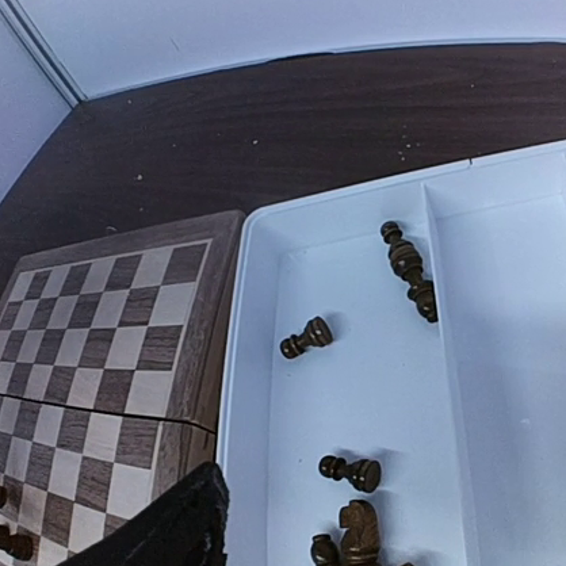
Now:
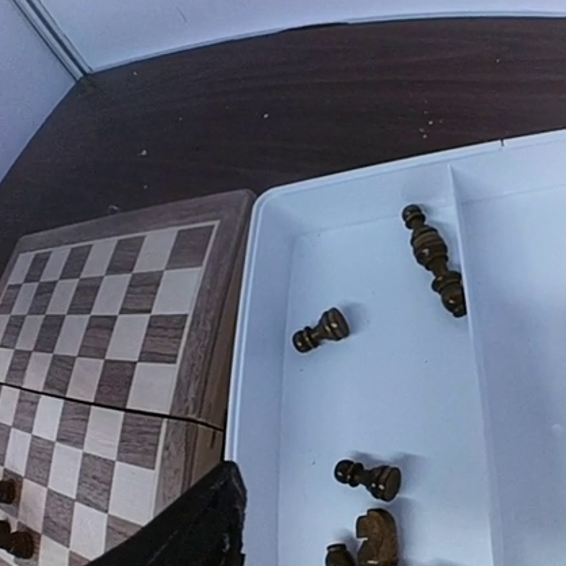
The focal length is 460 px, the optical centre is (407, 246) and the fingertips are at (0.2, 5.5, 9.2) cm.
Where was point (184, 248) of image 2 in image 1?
[179, 265]
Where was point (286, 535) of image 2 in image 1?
[274, 529]
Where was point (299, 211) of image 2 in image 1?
[286, 230]
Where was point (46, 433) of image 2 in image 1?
[47, 440]
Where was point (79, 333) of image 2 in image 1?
[79, 346]
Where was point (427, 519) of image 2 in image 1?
[405, 509]
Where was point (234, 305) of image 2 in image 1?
[226, 317]
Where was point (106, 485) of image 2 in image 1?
[104, 486]
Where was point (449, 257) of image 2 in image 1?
[424, 268]
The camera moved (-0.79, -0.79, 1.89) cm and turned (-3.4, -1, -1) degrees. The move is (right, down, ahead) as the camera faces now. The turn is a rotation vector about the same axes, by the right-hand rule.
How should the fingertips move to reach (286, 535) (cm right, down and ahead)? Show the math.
Same point in image 1: (274, 529)
Lens distortion: noticeable, but triangulation still works here
With the camera's turn undone = (274, 529) rotated by (3.4, 1, 1) degrees = (282, 489)
Disparity in y = 489 - 535 = -46 px
Pixels from centre = 489 - 246 = 243 px
Depth = (focal length * move down - pixels from centre * move ahead) / disparity = (460 * (-0.79) - 243 * 1.89) / (-46) = (-363.4 - 459.27) / (-46) = -822.67 / (-46) = 17.9 cm
Right of the camera ~ -5.6 cm
Down from the camera ~ 13.4 cm
From the fingertips = (right, down, depth) - fingertips = (-5.6, 13.4, 17.9) - (0.2, 5.5, 9.2) = (-5.8, 7.9, 8.7) cm
Between the fingers? no
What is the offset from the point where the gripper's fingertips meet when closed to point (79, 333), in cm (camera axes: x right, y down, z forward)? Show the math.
Same point in image 1: (79, 346)
Lens distortion: too large to triangulate
Depth ~ 24.5 cm
Right of the camera ~ -21.5 cm
Down from the camera ~ 5.7 cm
From the fingertips = (right, down, depth) - fingertips = (-21.5, 5.7, 24.5) - (0.2, 5.5, 9.2) = (-21.7, 0.2, 15.3) cm
Between the fingers? no
